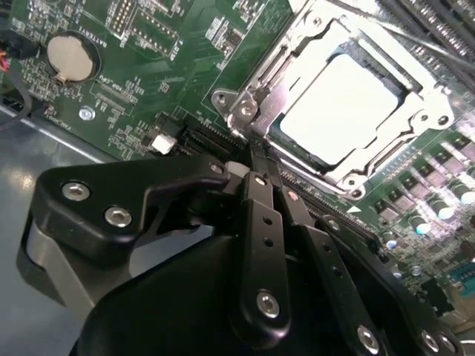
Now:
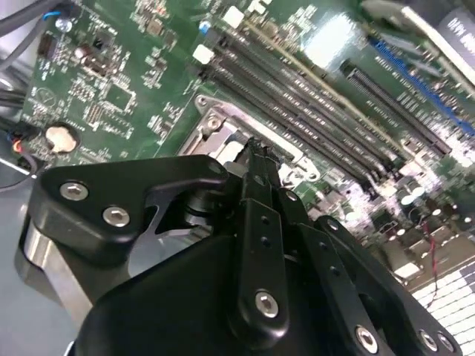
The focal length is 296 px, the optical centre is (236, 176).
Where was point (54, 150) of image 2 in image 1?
[60, 76]
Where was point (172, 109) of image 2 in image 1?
[247, 5]
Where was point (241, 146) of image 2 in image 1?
[352, 66]
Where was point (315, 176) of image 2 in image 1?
[446, 120]
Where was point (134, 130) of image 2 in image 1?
[184, 45]
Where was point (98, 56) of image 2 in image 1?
out of view
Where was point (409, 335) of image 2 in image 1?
on the gripper
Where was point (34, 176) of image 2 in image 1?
[26, 122]
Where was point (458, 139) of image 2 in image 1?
out of view
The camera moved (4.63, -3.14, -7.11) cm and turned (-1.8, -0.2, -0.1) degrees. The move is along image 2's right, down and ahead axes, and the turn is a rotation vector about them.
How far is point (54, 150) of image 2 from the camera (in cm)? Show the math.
Match in image 1: (60, 76)
Lens distortion: small
Corrected for the turn = (60, 76) rotated by (1.8, 0.2, 0.1) degrees = (60, 65)
Disparity in y = 65 - 150 = -85 px
Pixels from centre = 65 - 176 = -111 px
Depth = (focal length × move down - pixels from centre × move ahead) / disparity = (296 × (-3.14) - (-111) × (-7.11)) / (-85) = (-929.44 - 789.21) / (-85) = -1718.65 / (-85) = 20.2 cm
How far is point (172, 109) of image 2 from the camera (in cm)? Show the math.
Match in image 1: (247, 5)
Lens distortion: small
Corrected for the turn = (247, 5) rotated by (1.8, 0.2, 0.1) degrees = (249, -8)
Disparity in y = -8 - 109 = -117 px
Pixels from centre = -8 - 176 = -184 px
Depth = (focal length × move down - pixels from centre × move ahead) / disparity = (296 × (-3.14) - (-184) × (-7.11)) / (-117) = (-929.44 - 1308.24) / (-117) = -2237.68 / (-117) = 19.1 cm
